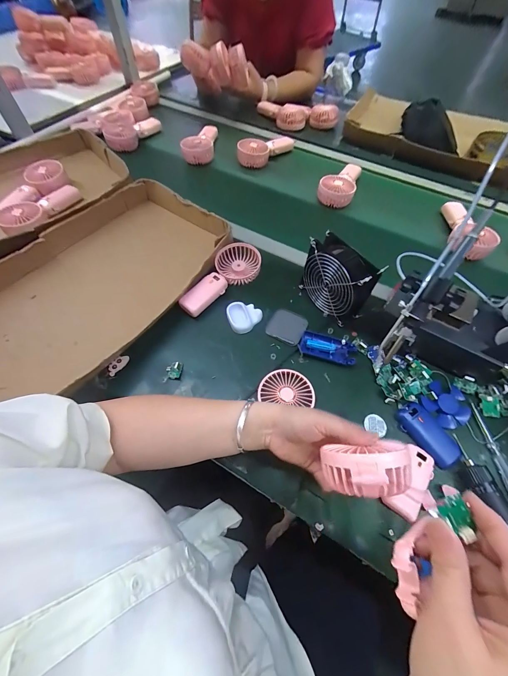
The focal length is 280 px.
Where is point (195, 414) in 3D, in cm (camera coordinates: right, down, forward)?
(-7.6, 10.0, 36.0)

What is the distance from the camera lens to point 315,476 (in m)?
0.340

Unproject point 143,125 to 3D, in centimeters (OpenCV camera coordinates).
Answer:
(-31.9, -61.7, 79.8)

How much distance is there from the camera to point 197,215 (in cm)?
60.7

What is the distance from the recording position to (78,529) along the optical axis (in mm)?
221

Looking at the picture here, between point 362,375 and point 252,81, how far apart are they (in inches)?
40.19

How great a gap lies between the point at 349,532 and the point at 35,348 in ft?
1.878

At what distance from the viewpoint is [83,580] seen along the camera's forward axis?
197 millimetres

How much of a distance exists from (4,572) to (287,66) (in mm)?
1377

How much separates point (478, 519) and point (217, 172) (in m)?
0.861

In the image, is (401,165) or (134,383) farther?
(401,165)

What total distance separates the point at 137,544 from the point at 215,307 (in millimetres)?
364

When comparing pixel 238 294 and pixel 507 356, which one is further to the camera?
pixel 238 294

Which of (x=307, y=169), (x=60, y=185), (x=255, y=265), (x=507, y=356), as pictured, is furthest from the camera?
(x=307, y=169)

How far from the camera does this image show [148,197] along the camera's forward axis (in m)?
0.633

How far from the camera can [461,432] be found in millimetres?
409

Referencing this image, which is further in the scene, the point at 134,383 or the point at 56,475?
the point at 134,383

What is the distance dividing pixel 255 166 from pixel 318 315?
505mm

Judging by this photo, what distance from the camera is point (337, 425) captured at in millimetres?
301

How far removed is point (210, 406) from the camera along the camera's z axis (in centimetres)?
36.6

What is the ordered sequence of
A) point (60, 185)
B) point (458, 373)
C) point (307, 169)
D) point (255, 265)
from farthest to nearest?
point (307, 169), point (60, 185), point (255, 265), point (458, 373)

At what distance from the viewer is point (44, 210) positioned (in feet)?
1.966

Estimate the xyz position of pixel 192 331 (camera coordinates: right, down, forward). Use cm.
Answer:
(-11.1, -1.1, 49.6)
